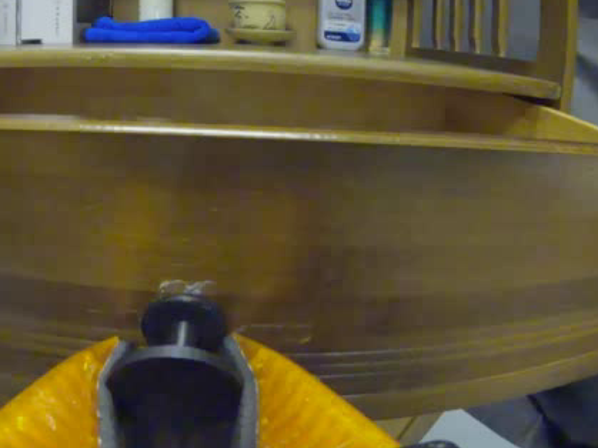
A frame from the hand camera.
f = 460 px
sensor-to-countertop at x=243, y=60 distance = 271 millimetres.
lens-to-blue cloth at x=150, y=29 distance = 430 millimetres.
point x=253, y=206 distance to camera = 129 millimetres.
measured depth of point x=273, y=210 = 131 millimetres.
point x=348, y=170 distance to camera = 129 millimetres.
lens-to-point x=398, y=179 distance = 133 millimetres.
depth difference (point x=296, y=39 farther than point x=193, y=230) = 464 millimetres.
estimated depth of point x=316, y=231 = 137 millimetres.
